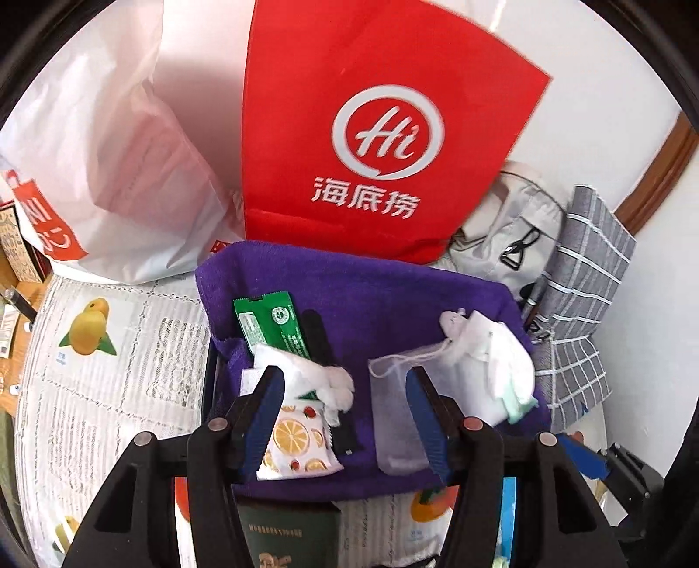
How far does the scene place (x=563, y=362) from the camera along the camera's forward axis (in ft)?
0.97

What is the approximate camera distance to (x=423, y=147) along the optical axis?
18.0cm

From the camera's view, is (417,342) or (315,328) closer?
(315,328)

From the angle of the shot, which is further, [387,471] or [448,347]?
[448,347]

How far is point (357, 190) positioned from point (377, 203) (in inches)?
0.97

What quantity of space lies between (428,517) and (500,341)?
182 millimetres

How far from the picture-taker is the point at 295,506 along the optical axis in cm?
12.9

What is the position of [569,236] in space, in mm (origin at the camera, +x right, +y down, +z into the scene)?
(255, -76, 218)

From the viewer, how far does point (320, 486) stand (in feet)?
0.50

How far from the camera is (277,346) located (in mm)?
219

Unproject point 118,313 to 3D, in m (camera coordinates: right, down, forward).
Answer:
(-0.227, 0.010, 0.197)

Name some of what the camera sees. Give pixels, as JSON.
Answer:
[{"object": "white wall", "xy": [612, 66]}]

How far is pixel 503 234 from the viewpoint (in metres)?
0.28

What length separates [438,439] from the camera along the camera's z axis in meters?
0.07

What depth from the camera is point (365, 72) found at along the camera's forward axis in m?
0.13

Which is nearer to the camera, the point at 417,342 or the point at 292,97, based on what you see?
the point at 292,97

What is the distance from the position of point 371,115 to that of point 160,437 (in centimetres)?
30.0

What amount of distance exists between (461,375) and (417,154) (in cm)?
20.1
